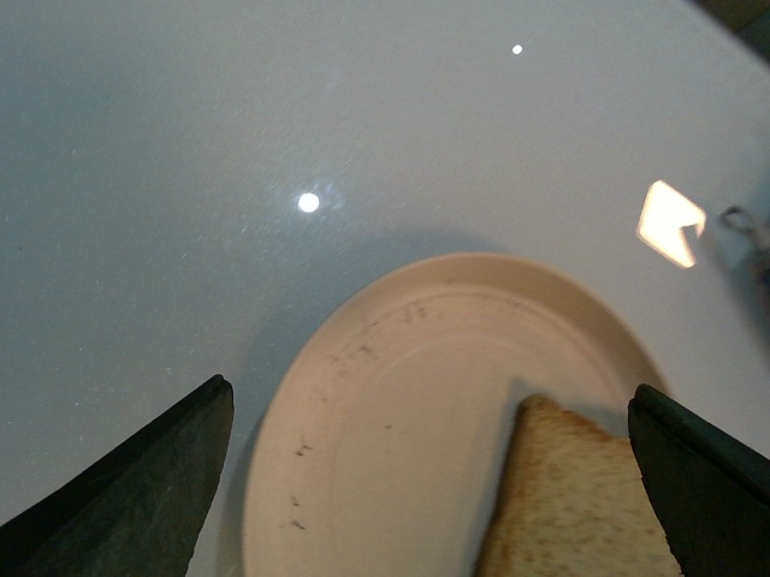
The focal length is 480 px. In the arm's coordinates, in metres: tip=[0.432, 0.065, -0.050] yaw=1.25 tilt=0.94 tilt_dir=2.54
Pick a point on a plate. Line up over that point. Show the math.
Plate: at (385, 410)
Going straight down, the gripper lands at: (303, 435)
Error right in the picture ≈ 0.039 m
Error up in the picture ≈ 0.013 m
Picture right, in the arm's axes = (cos(yaw), sin(yaw)) = (cos(1.25), sin(1.25)) = (0.315, 0.949)
Picture up, in the arm's axes = (-sin(yaw), cos(yaw)) = (-0.949, 0.315)
Move = error right · picture right + error up · picture up = 0.039 · (0.315, 0.949) + 0.013 · (-0.949, 0.315) = (0.000, 0.041) m
Goal = tip + move = (0.432, 0.065) + (0.000, 0.041) = (0.432, 0.106) m
Distance to move = √(0.000² + 0.041²) = 0.041 m
Lined up before the move (within 0.02 m)? 0.041 ≥ 0.02, so no
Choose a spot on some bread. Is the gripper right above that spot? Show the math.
Bread: at (578, 506)
Going straight down, the gripper lands at: (303, 435)
Error right in the picture ≈ 0.123 m
Error up in the picture ≈ -0.028 m
Picture right, in the arm's axes = (cos(yaw), sin(yaw)) = (cos(1.25), sin(1.25)) = (0.315, 0.949)
Picture up, in the arm's axes = (-sin(yaw), cos(yaw)) = (-0.949, 0.315)
Move = error right · picture right + error up · picture up = 0.123 · (0.315, 0.949) + (-0.028) · (-0.949, 0.315) = (0.065, 0.108) m
Goal = tip + move = (0.432, 0.065) + (0.065, 0.108) = (0.497, 0.173) m
Distance to move = √(0.065² + 0.108²) = 0.126 m
Lined up (within 0.02 m)? 0.126 ≥ 0.02, so no
